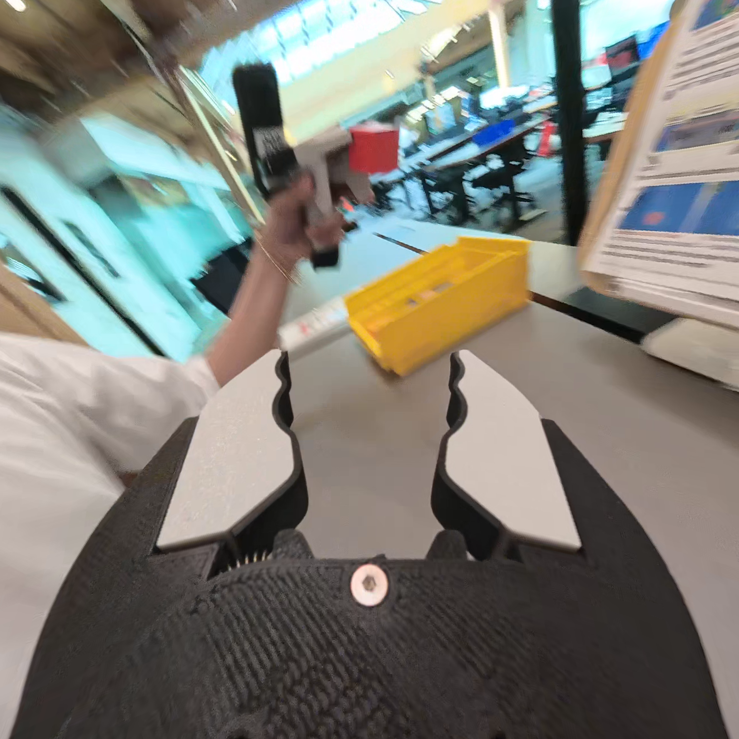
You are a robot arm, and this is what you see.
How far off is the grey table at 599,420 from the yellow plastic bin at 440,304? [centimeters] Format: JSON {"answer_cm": 25.4}
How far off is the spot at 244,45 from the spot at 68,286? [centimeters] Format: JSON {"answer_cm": 420.5}
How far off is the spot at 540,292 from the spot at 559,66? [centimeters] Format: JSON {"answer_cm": 42.7}
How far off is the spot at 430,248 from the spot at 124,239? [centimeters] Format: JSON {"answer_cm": 551.1}
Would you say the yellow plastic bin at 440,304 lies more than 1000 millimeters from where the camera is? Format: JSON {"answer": false}
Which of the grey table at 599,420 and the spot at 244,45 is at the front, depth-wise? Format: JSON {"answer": "grey table at 599,420"}
